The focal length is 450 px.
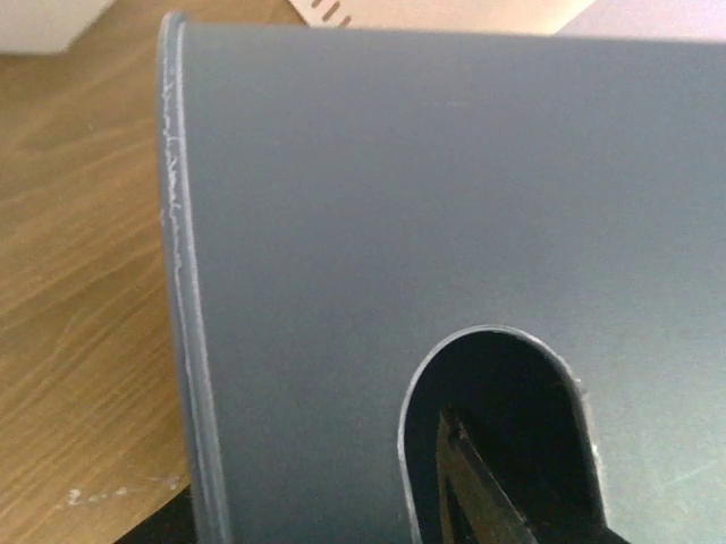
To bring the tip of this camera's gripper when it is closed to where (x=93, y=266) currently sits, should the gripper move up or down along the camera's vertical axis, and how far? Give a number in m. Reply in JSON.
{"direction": "up", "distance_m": 0.039}

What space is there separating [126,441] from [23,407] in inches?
1.68

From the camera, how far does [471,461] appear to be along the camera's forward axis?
70 mm

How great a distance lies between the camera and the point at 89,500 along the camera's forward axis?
0.186m

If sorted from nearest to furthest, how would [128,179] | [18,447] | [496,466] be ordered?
[496,466] < [18,447] < [128,179]

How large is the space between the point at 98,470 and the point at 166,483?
0.030 meters

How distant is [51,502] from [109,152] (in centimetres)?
15.8

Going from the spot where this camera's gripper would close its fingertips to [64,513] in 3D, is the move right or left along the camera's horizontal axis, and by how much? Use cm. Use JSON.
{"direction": "left", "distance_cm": 12.3}

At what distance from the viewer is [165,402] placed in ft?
0.692

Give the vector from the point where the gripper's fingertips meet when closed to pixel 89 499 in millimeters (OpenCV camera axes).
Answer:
(-116, 60, 91)

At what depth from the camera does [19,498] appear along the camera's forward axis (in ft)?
0.571

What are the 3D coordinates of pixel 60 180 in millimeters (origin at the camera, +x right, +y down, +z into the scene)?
(-138, -44, 203)

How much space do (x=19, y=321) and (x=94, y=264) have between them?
0.037 meters

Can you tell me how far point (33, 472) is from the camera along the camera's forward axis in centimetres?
17.8

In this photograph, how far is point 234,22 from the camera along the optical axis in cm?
27.5

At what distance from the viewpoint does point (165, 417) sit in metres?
0.210

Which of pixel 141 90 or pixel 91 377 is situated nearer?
pixel 91 377

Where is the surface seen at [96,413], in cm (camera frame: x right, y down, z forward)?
(-11.6, 6.0, 19.4)

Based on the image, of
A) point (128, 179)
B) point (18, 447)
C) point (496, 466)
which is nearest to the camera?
point (496, 466)

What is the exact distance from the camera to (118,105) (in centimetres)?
22.4

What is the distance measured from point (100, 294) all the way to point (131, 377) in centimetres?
4.1

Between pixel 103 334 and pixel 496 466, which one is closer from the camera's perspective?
pixel 496 466

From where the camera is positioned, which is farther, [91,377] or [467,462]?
[91,377]

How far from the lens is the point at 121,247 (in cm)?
21.2

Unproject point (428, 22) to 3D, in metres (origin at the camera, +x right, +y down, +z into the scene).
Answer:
(0.048, -0.182, 0.315)

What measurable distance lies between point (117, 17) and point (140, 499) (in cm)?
24.1

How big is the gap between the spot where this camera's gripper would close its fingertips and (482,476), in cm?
3.4
